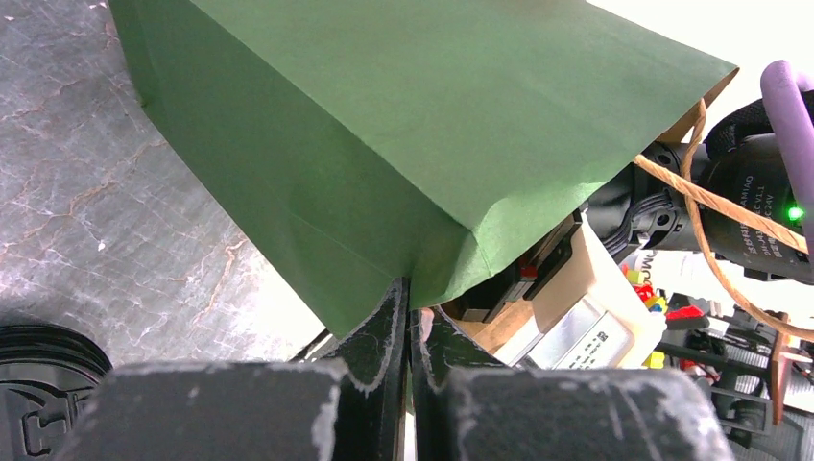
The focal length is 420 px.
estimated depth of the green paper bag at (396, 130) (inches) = 5.1
